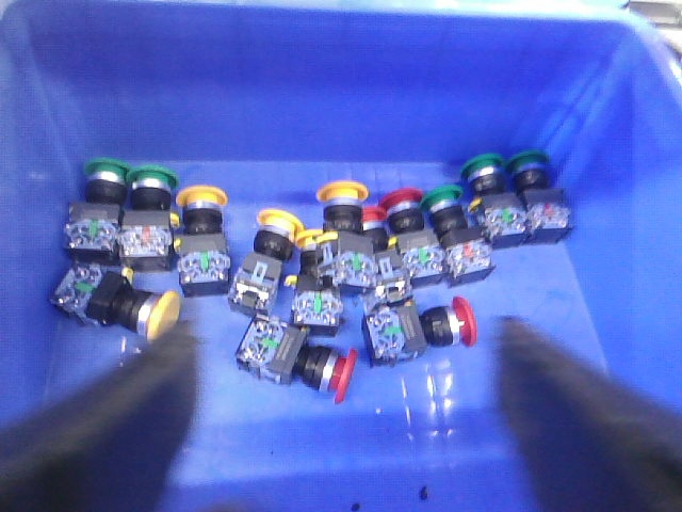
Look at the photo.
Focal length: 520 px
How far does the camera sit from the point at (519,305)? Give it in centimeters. The depth is 41.9 centimeters.
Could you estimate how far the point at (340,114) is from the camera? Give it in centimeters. Roughly 41.4 centimeters from the viewpoint.
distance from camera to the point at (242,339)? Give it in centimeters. I'd estimate 35.8 centimeters.
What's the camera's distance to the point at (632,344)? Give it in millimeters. Roughly 373 millimeters.
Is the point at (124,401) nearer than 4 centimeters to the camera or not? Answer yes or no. no
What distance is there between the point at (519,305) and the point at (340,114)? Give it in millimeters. About 207 millimeters apart.
